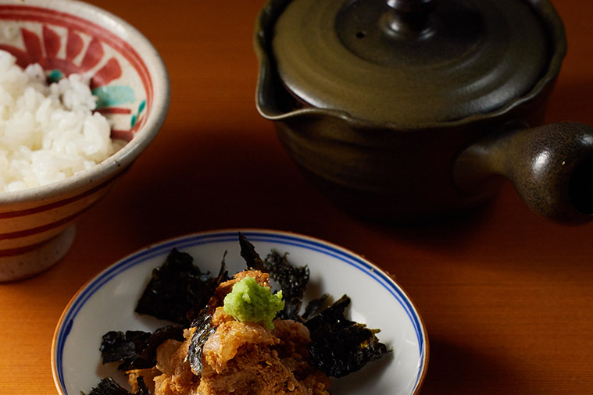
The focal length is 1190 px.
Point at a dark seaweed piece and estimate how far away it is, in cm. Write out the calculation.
Location: (341, 341)
Edge pixels: (310, 318), (372, 361)
Span in the image = sqrt((372 - 310)**2 + (361 - 318)**2) = 75 px
Actual span ~ 2.5 cm
Depth = focal length * actual span / span in the image = 1190 * 2.5 / 75 = 39.7 cm
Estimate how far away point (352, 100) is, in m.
0.44
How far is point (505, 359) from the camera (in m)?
0.44
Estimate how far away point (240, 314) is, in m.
0.37
